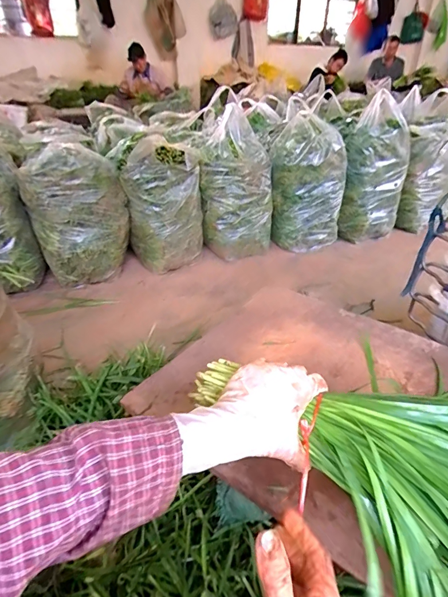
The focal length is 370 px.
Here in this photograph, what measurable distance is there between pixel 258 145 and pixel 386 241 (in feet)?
2.576

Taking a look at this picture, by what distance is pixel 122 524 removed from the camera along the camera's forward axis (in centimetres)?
30.4

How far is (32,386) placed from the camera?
75.3 cm

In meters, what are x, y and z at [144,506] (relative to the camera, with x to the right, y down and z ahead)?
(-0.065, 0.170, 0.303)

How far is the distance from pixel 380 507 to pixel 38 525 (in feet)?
0.865

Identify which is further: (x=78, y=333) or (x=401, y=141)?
(x=401, y=141)

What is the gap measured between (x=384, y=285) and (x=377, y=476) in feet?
4.153

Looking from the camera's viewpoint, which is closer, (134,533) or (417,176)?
(134,533)

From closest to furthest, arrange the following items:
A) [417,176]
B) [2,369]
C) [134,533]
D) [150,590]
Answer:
1. [150,590]
2. [134,533]
3. [2,369]
4. [417,176]

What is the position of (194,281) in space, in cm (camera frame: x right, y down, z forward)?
(-12.5, -7.4, 156.4)

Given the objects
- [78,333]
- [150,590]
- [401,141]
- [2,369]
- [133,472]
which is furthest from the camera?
[401,141]

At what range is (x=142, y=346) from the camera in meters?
0.928

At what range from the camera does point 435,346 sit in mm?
629

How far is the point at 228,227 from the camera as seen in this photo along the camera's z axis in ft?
5.122

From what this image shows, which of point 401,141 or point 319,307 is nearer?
point 319,307

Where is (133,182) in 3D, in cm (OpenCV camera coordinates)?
(-33.1, -42.3, 134.6)

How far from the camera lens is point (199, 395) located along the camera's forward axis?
396 mm

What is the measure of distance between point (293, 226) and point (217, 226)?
352mm

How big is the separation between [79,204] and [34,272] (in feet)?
1.077

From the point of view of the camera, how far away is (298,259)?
1725 mm

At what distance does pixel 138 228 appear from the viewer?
56.88 inches

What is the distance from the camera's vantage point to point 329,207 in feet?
5.312

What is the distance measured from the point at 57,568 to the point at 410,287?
84.9 cm
